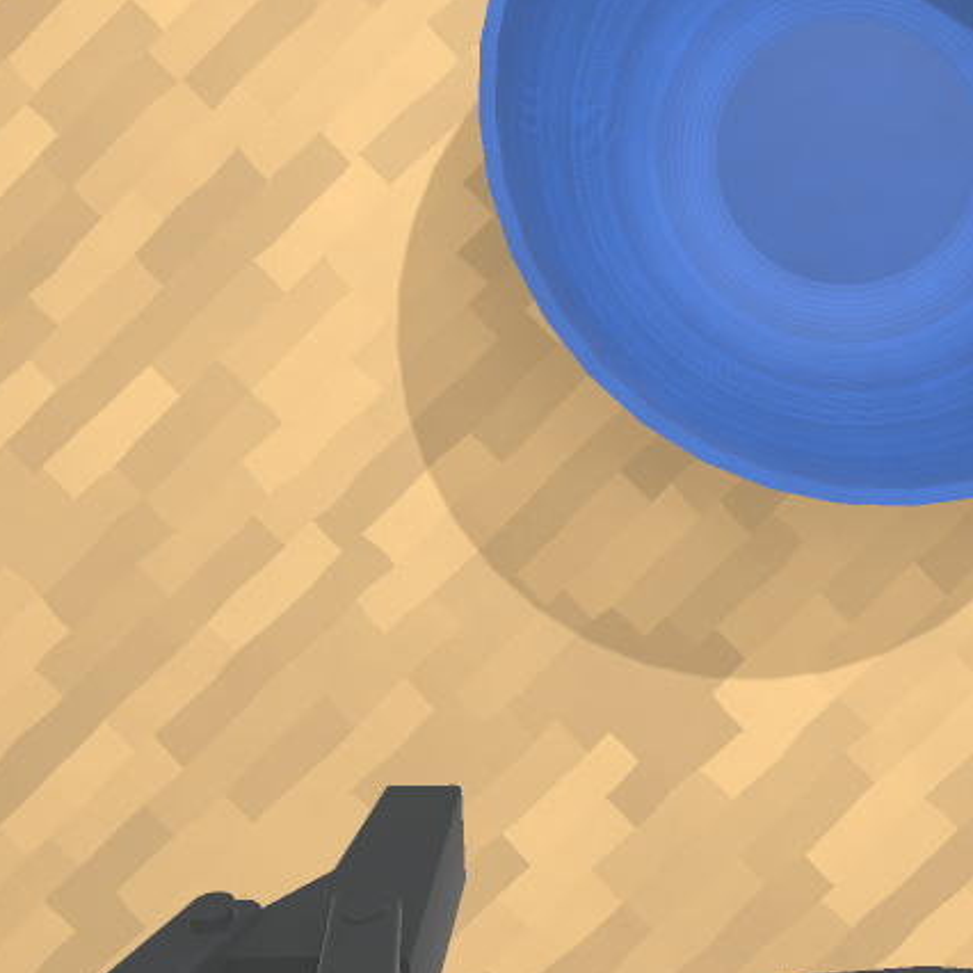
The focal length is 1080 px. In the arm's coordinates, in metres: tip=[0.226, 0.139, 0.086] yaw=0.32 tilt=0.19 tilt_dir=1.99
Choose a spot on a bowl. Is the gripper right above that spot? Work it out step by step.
Bowl: pixel (896, 163)
Spot straight below the gripper: (722, 638)
Error right in the image ≈ 0.037 m
Error up in the image ≈ 0.106 m
Image right, in the arm's axes = (cos(yaw), sin(yaw)) = (cos(0.32), sin(0.32)) = (0.949, 0.315)
Image up, in the arm's axes = (-sin(yaw), cos(yaw)) = (-0.315, 0.949)
Move = error right × image right + error up × image up = 0.037 × (0.949, 0.315) + 0.106 × (-0.315, 0.949) = (0.002, 0.112) m
Goal = tip + move = (0.226, 0.139) + (0.002, 0.112) = (0.228, 0.251) m
Distance to move = √(0.002² + 0.112²) = 0.112 m
Lined up (within 0.02 m)? 0.112 ≥ 0.02, so no
